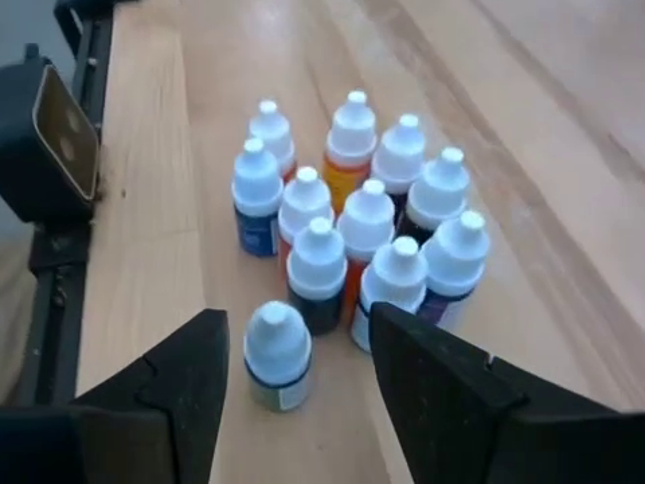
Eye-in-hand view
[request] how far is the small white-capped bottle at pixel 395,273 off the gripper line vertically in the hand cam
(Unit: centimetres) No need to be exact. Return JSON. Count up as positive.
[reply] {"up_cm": 1}
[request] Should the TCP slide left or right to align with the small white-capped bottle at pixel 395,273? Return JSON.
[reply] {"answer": "right"}
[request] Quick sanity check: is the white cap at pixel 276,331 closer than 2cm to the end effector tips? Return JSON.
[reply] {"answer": true}
